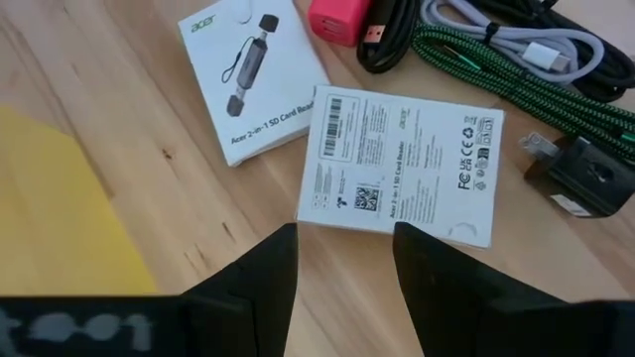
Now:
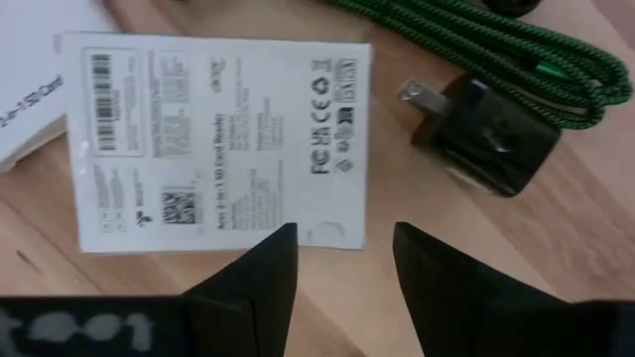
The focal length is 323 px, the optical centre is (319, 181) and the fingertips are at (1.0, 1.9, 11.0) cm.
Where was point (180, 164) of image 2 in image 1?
[372, 170]
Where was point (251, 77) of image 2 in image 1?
[425, 122]
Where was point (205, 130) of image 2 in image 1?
[392, 151]
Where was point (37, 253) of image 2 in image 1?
[237, 226]
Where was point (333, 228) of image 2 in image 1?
[469, 228]
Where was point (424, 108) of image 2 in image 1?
[541, 152]
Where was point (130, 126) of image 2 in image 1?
[345, 142]
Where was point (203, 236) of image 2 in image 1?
[379, 220]
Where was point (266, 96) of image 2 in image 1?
[433, 135]
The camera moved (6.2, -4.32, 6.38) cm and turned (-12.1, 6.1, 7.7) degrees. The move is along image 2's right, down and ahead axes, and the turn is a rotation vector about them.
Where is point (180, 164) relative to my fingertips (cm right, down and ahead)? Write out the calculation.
Match in image 1: (372, 170)
Lens distortion: small
With the camera's turn undone = (372, 170) rotated by (12.1, -6.1, -7.7) degrees = (332, 96)
Parallax in x = 332 - 180 = 152 px
Pixels from centre = 332 - 319 = 13 px
Depth = (focal length × move right - pixels from centre × move ahead) / parallax = (323 × 6.2 - 13 × 6.38) / 152 = (2002.6 - 82.94) / 152 = 1919.66 / 152 = 12.6 cm
Right of the camera = (x - centre x) × depth / focal length = (180 - 319) × 12.6 / 323 = -5.4 cm
Down from the camera = (y - centre y) × depth / focal length = (164 - 181) × 12.6 / 323 = -0.7 cm
Offset = (right, down, depth) - fingertips = (-5.4, -0.7, 12.6) - (1.0, 1.9, 11.0) = (-6.4, -2.6, 1.6) cm
Between the fingers? no
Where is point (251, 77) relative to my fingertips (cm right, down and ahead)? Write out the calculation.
Match in image 1: (425, 122)
Lens distortion: small
With the camera's turn undone = (425, 122) rotated by (12.1, -6.1, -7.7) degrees = (380, 38)
Parallax in x = 380 - 251 = 129 px
Pixels from centre = 380 - 319 = 61 px
Depth = (focal length × move right - pixels from centre × move ahead) / parallax = (323 × 6.2 - 61 × 6.38) / 129 = (2002.6 - 389.18) / 129 = 1613.42 / 129 = 12.5 cm
Right of the camera = (x - centre x) × depth / focal length = (251 - 319) × 12.5 / 323 = -2.6 cm
Down from the camera = (y - centre y) × depth / focal length = (77 - 181) × 12.5 / 323 = -4.0 cm
Offset = (right, down, depth) - fingertips = (-2.6, -4.0, 12.5) - (1.0, 1.9, 11.0) = (-3.6, -5.9, 1.5) cm
Between the fingers? no
